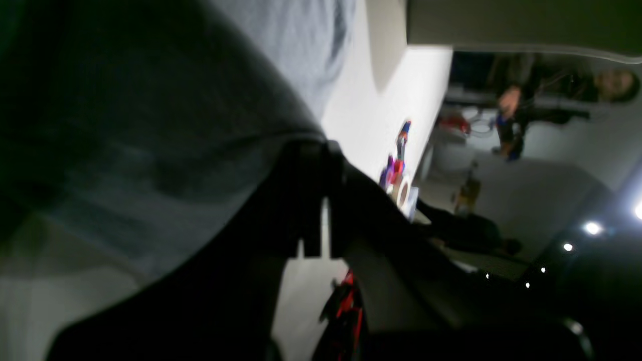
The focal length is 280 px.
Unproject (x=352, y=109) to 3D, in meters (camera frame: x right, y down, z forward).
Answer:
(0.050, -0.116, 0.445)

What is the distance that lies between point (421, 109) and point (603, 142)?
435.7 cm

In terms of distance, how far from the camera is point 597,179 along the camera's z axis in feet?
12.874

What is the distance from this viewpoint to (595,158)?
12.503 feet

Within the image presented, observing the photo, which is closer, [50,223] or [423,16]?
[50,223]

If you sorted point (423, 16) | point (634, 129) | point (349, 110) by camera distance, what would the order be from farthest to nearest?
point (634, 129) → point (423, 16) → point (349, 110)

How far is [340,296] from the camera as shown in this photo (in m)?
0.586

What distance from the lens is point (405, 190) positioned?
2.833 feet

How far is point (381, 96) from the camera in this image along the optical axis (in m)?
0.562

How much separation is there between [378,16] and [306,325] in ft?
1.789

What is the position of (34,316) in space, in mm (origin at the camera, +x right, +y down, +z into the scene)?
(-138, 65, 129)

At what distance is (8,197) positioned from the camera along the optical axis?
110mm

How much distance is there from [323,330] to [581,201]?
530.2 centimetres

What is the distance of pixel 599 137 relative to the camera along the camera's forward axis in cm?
367.0

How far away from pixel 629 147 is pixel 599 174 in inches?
18.94

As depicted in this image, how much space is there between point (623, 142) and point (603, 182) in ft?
2.059

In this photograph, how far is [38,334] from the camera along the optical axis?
0.132 metres

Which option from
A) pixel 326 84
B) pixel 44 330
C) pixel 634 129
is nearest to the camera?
pixel 44 330

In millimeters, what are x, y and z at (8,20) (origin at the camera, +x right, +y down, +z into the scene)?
(-111, -57, 94)

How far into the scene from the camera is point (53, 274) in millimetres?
131

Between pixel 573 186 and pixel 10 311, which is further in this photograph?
pixel 573 186

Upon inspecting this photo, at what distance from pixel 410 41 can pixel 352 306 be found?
0.604 meters

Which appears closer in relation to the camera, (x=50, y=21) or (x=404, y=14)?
(x=50, y=21)
